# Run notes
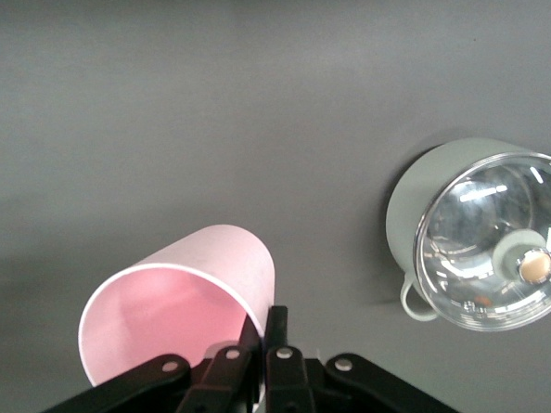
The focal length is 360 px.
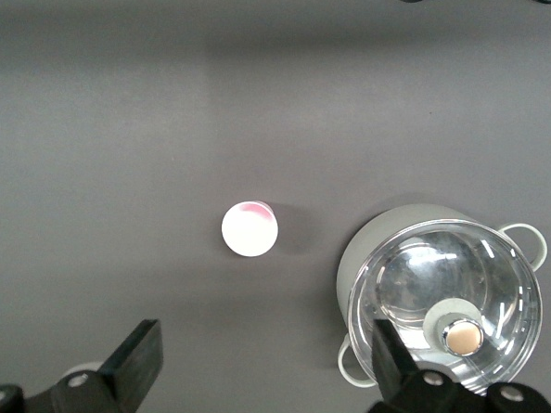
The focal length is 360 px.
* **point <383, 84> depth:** 53.7 centimetres
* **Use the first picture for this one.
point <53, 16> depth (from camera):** 48.2 centimetres
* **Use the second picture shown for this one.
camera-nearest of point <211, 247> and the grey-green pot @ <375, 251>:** the grey-green pot @ <375, 251>
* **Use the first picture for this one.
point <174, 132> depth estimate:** 53.0 centimetres
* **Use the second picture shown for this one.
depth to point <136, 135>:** 57.0 centimetres
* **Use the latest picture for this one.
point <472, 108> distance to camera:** 53.3 centimetres
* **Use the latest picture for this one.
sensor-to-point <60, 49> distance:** 55.9 centimetres
